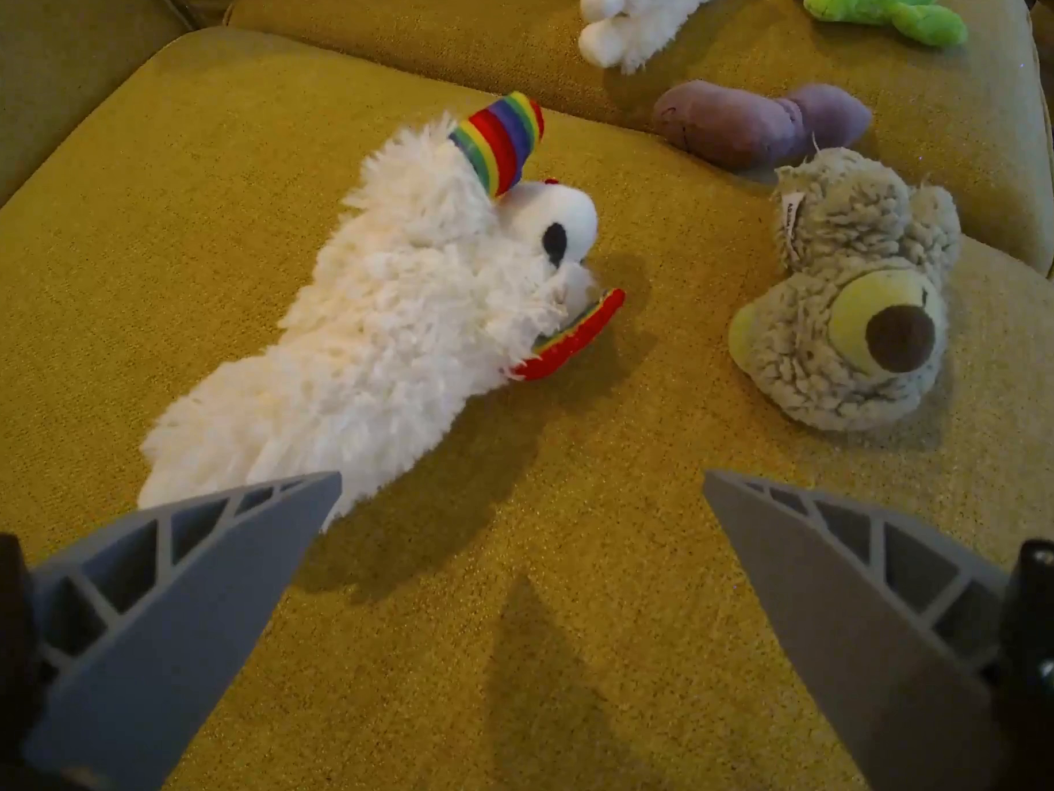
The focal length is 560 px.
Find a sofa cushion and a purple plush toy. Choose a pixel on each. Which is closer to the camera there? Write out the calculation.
Sofa cushion: at (523, 680), depth ≈ 15.1 cm
Purple plush toy: at (738, 130), depth ≈ 25.8 cm
Compare the depths: 15.1 < 25.8
Answer: sofa cushion
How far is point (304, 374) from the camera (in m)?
0.14
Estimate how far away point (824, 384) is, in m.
0.17
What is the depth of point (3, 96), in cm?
36.0
